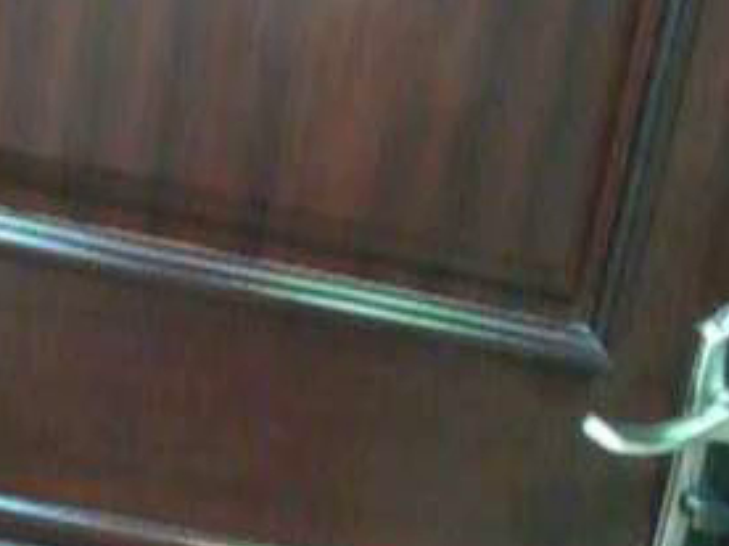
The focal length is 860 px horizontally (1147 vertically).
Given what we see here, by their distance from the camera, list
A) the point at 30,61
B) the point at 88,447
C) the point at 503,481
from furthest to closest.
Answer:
the point at 503,481 → the point at 88,447 → the point at 30,61

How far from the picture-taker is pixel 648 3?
1.803 ft

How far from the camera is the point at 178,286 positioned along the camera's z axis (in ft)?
1.719

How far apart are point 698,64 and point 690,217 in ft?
0.225

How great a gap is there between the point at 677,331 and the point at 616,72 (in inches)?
5.20

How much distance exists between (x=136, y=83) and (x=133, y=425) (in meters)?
0.162

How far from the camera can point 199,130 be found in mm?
510

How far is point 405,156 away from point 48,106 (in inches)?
8.42

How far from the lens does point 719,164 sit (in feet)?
1.888

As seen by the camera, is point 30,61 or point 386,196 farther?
point 386,196

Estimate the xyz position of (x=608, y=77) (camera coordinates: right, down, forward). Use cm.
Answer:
(13.8, -8.4, 55.3)

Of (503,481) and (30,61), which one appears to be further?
(503,481)

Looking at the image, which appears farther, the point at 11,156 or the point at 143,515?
the point at 143,515

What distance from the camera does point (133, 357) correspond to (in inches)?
20.71

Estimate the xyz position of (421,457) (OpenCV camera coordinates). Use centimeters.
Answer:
(3.5, 9.1, 57.5)

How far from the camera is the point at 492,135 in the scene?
0.546m

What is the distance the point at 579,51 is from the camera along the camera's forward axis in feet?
1.794

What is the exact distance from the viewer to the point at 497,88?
21.31 inches

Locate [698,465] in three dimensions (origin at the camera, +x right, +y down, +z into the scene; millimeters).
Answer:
(209, 95, 594)

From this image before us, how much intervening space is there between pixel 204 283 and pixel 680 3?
0.991ft

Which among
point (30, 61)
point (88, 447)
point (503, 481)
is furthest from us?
point (503, 481)

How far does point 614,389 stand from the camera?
1.939ft

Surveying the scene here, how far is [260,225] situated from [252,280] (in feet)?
0.087
